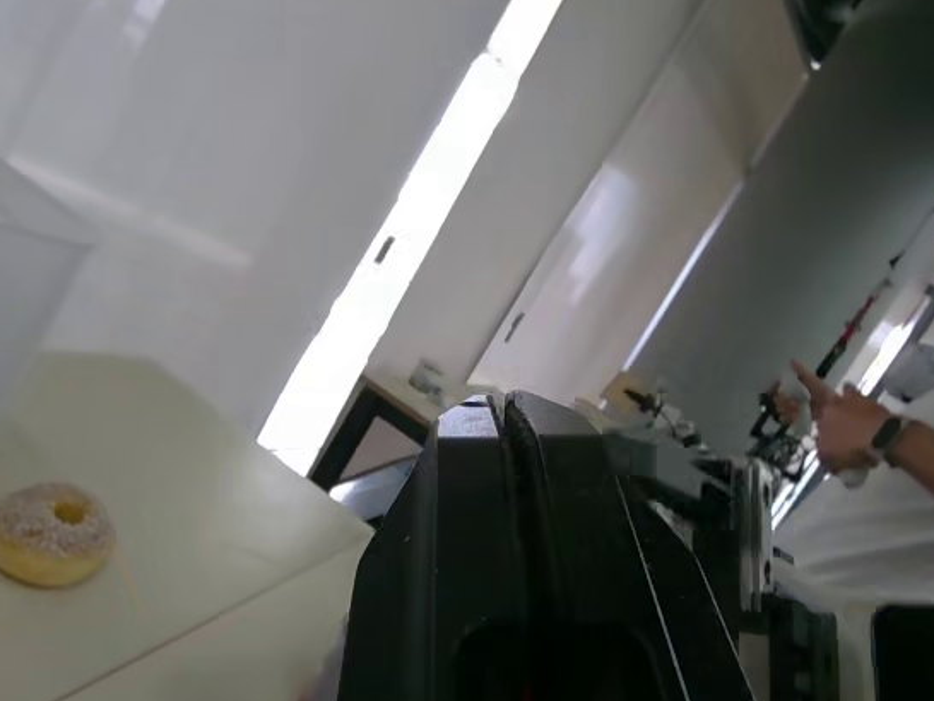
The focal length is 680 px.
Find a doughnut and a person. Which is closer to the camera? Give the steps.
Doughnut: pixel (50, 532), depth ≈ 41.4 cm
Person: pixel (900, 452), depth ≈ 83.6 cm
Depths: 41.4 < 83.6
Answer: doughnut
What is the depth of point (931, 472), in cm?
82.1
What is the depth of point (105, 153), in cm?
80.6
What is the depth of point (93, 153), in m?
0.793
